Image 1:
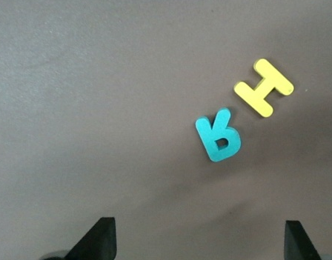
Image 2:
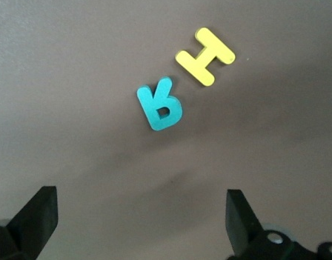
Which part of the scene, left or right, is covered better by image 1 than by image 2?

Left.

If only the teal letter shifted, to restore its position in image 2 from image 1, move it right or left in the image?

Left.

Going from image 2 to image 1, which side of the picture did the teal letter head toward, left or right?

Right.

